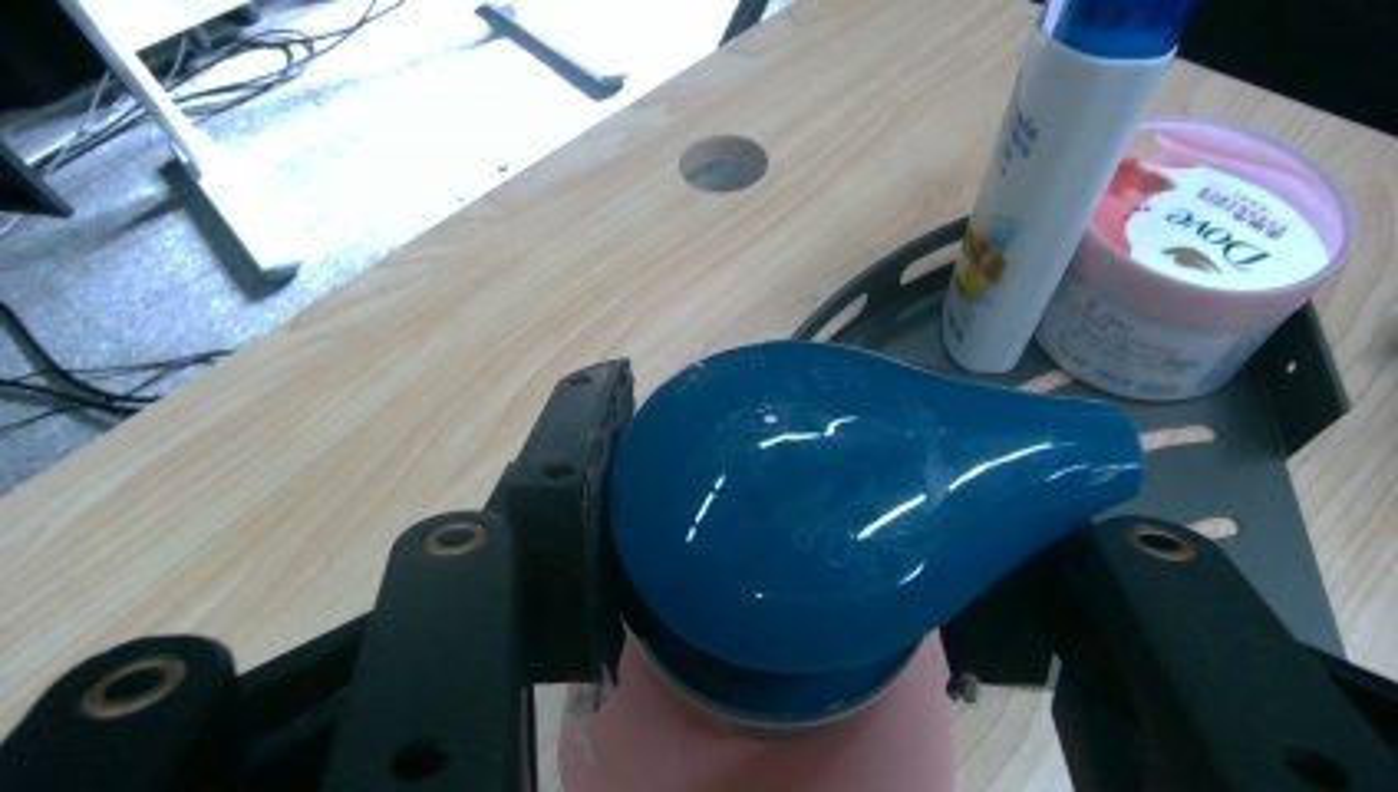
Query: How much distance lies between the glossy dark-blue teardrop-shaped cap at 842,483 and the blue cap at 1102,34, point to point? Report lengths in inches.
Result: 7.2 inches
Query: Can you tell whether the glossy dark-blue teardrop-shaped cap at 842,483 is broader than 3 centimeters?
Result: Yep
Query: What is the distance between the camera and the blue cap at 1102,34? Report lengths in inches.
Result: 7.5 inches
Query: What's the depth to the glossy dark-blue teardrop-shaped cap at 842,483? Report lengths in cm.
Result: 7.4 centimeters
